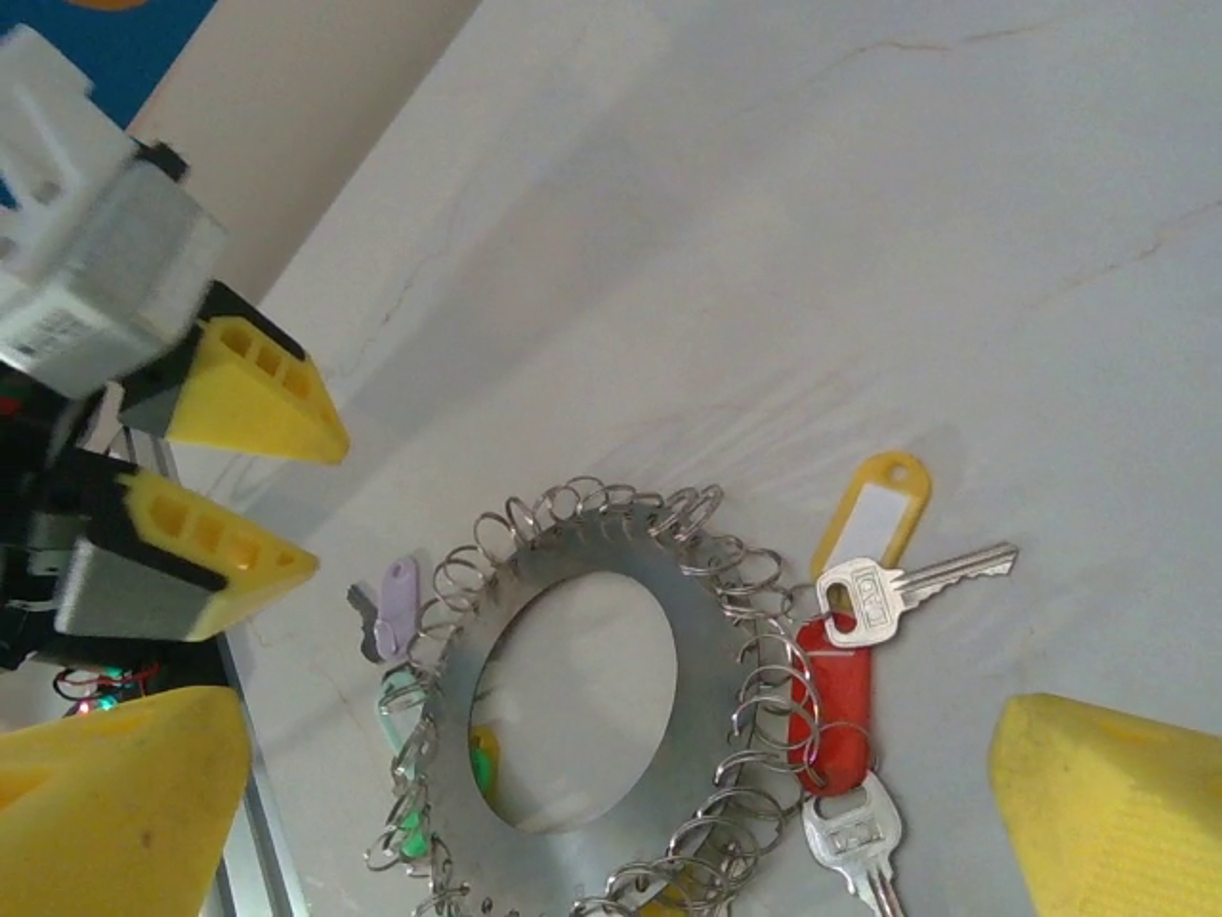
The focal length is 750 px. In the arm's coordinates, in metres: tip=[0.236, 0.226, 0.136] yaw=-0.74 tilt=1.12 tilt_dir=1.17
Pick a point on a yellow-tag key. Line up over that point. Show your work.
Yellow-tag key: at (877, 509)
Spot straight below the gripper: (910, 818)
Offset right in the picture ~ 0.007 m, after correcting for the viewing angle (in raw pixels, the point is left of the landing spot)
Offset up in the picture ~ 0.082 m
Picture right, in the arm's axes = (cos(yaw), sin(yaw)) = (cos(-0.74), sin(-0.74)) = (0.738, -0.674)
Picture up, in the arm's axes = (-sin(yaw), cos(yaw)) = (0.674, 0.738)
Move = offset right * picture right + offset up * picture up = 0.007 * (0.738, -0.674) + 0.082 * (0.674, 0.738) = (0.060, 0.056) m
Target = tip + move = (0.236, 0.226) + (0.060, 0.056) = (0.296, 0.282) m
Length of the move = sqrt(0.060**2 + 0.056**2) = 0.082 m
Lined up already (within 0.02 m)? 0.082 >= 0.02, so no
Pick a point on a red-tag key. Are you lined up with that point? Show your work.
Red-tag key: at (835, 700)
Spot straight below the gripper: (910, 818)
Offset right in the picture ~ -0.014 m
Offset up in the picture ~ 0.030 m
Picture right, in the arm's axes = (cos(yaw), sin(yaw)) = (cos(-0.74), sin(-0.74)) = (0.738, -0.674)
Picture up, in the arm's axes = (-sin(yaw), cos(yaw)) = (0.674, 0.738)
Move = offset right * picture right + offset up * picture up = -0.014 * (0.738, -0.674) + 0.030 * (0.674, 0.738) = (0.010, 0.032) m
Target = tip + move = (0.236, 0.226) + (0.010, 0.032) = (0.246, 0.258) m
Length of the move = sqrt(0.010**2 + 0.032**2) = 0.034 m
Lined up (within 0.02 m)? 0.034 >= 0.02, so no
